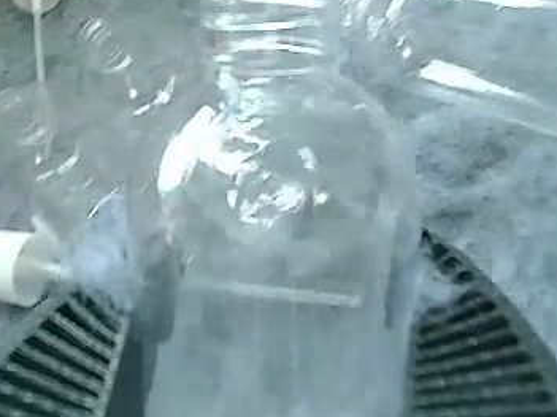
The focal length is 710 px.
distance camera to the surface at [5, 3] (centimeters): 34
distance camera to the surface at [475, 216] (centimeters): 22
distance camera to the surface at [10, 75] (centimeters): 31
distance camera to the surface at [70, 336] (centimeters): 11
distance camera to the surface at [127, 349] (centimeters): 11
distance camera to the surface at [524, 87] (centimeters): 24
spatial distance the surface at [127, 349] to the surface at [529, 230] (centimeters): 14
